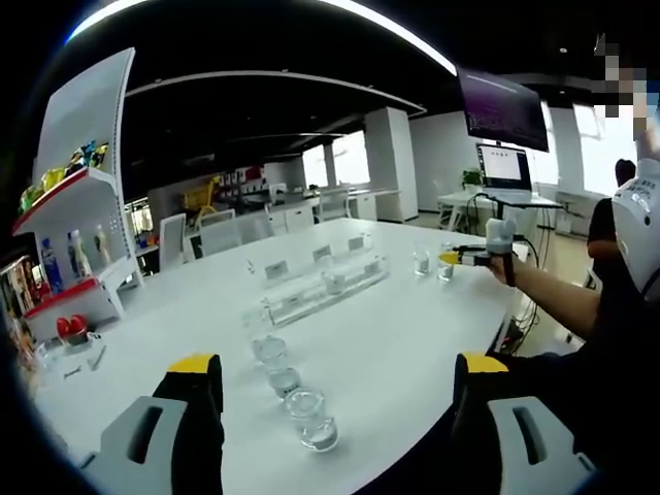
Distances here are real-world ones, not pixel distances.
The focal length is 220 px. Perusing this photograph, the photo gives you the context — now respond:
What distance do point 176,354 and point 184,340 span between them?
0.158ft

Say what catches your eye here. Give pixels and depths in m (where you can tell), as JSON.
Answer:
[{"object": "white table", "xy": [413, 340], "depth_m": 0.337}, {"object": "transparent reagent rack", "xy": [325, 289]}]

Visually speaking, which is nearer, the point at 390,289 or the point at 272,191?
the point at 390,289

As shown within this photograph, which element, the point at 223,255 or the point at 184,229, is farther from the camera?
the point at 184,229

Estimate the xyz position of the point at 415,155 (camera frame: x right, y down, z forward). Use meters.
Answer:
(2.008, -2.488, 4.995)

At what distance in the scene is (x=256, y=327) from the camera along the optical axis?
0.32 m

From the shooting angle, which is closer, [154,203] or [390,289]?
[390,289]

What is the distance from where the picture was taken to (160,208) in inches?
157.90

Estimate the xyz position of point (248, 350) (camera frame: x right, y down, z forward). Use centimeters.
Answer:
(-16.7, 18.4, 35.8)

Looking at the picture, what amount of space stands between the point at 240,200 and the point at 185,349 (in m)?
5.53

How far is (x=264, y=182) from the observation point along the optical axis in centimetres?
545.1

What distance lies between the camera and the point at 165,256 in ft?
3.78

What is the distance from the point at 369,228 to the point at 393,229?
13.9 centimetres

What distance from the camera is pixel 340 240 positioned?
100.1cm

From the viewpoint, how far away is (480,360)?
0.273 feet

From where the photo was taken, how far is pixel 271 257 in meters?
0.89

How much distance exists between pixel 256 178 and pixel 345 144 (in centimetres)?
254.1

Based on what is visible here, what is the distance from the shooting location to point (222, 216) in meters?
2.12
